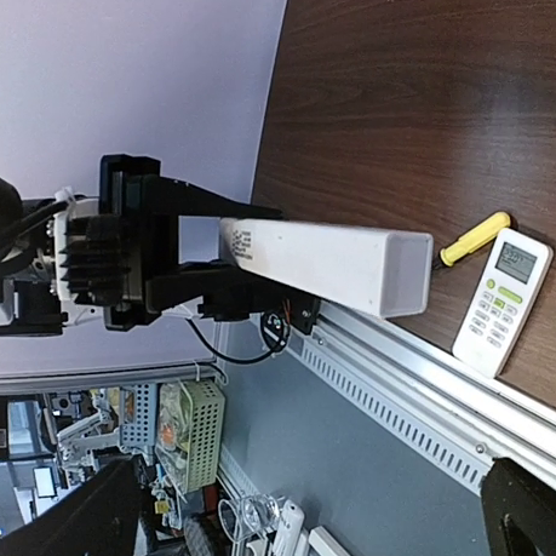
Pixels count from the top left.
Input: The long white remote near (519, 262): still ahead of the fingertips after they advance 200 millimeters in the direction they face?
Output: Yes
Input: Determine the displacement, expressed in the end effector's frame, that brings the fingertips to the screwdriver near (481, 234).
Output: Measured from the fingertips in the end effector's frame, the screwdriver near (481, 234) lies 165 millimeters to the right, 28 millimeters down and 287 millimeters forward.
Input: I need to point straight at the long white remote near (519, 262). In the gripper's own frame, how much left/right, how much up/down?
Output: You'd move 188 millimeters to the right and 40 millimeters down.
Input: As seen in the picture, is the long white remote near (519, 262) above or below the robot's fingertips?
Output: The long white remote near (519, 262) appears above the robot's fingertips in the picture.
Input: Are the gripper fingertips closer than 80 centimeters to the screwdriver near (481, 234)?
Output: Yes
